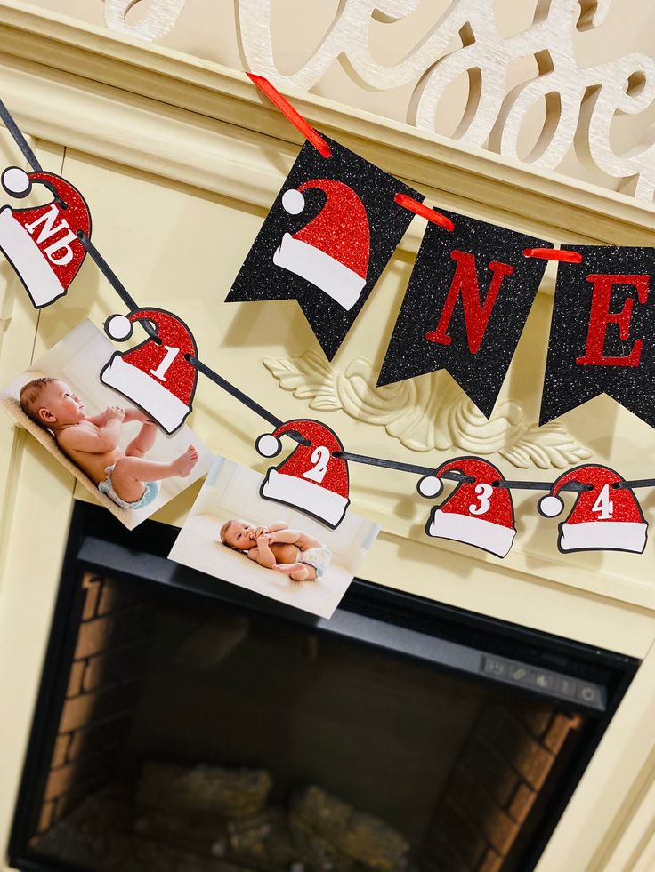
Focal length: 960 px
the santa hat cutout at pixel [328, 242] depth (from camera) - 76.1 centimeters.
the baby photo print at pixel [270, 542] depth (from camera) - 87.9 centimeters.
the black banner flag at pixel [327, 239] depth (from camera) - 76.1 centimeters.
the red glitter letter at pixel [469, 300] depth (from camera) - 78.1 centimeters.
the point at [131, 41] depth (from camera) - 73.7 centimeters.
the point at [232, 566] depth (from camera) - 88.2 centimeters.
